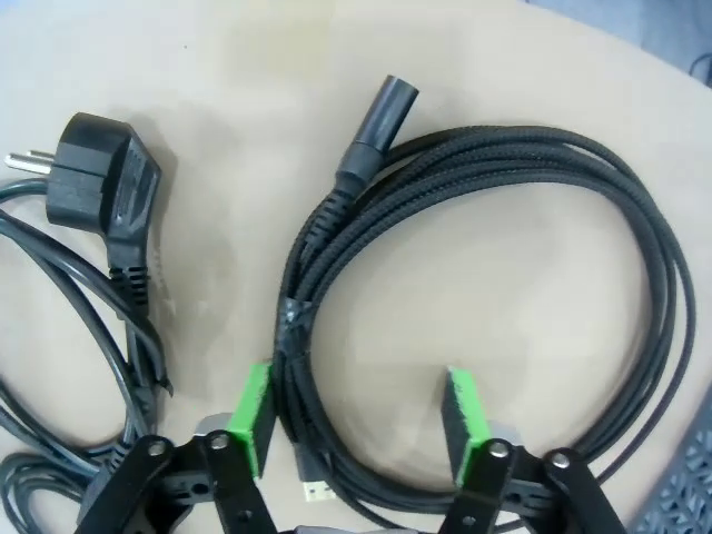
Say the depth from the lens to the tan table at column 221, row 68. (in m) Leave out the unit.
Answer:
0.11
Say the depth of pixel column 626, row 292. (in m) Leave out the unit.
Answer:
0.13
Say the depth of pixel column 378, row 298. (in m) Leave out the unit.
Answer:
0.13
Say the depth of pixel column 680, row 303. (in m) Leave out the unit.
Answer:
0.13
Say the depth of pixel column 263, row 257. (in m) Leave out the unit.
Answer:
0.13
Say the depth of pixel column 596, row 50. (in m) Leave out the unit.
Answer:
0.11
